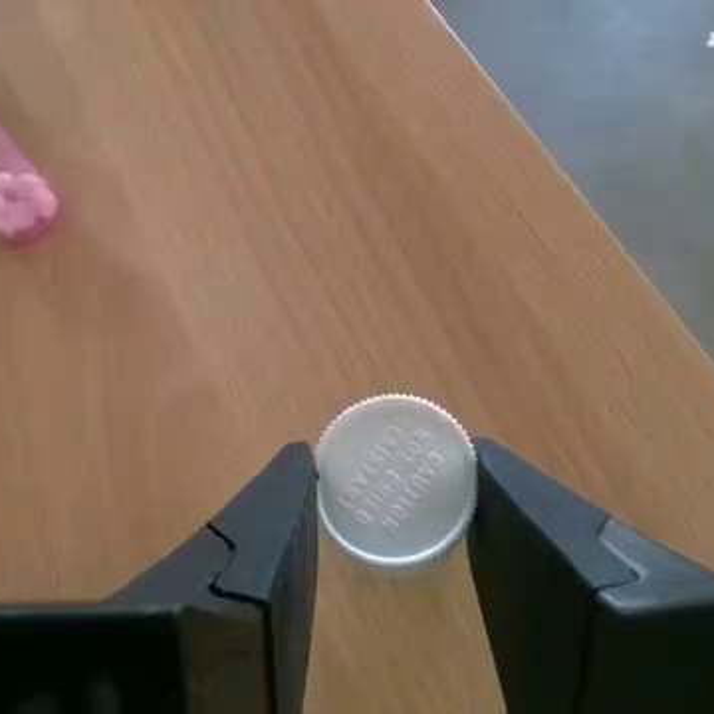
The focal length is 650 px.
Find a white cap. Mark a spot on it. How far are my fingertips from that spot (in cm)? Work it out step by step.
Where the fingertips would meet: at (392, 469), depth ≈ 10.9 cm
White cap: at (393, 482), depth ≈ 9.8 cm
Forward = object depth - fingertip depth = 9.8 - 10.9 = -1.1 cm
Right of the fingertips ≈ -0.1 cm
Down from the fingertips ≈ 0.0 cm
Distance = sqrt(forward^2 + right^2 + down^2) = sqrt((-1.1)^2 + (-0.1)^2 + 0.0^2) = 1.1 cm
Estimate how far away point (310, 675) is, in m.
0.147
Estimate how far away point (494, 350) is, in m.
0.168
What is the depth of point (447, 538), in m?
0.096
